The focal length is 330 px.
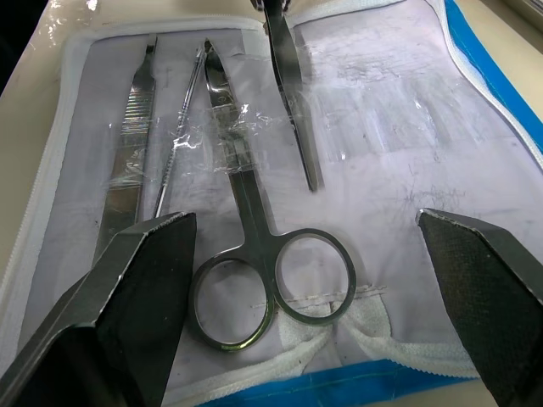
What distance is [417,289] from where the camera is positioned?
0.303ft

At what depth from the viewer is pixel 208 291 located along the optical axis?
0.094 meters

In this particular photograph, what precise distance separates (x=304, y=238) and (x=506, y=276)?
0.053m

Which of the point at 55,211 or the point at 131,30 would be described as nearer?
the point at 55,211

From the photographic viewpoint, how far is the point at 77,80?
0.478 ft

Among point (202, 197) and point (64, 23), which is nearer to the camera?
point (202, 197)

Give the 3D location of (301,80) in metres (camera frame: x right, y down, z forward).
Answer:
(0.012, -0.051, 0.141)

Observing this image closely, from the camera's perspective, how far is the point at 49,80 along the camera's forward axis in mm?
155

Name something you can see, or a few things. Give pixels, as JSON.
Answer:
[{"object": "ring-handled scissors", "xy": [255, 230]}]

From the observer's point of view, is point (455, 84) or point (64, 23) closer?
point (455, 84)

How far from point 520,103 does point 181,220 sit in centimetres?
13.2

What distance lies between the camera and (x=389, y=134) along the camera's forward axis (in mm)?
123

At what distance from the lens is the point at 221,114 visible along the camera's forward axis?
0.132 m

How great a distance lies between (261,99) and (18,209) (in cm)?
9.8

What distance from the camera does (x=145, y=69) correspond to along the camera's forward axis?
150mm

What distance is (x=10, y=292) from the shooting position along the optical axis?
0.098m

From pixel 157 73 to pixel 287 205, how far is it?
3.55 inches

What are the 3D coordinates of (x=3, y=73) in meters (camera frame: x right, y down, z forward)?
(-0.127, -0.060, 0.156)
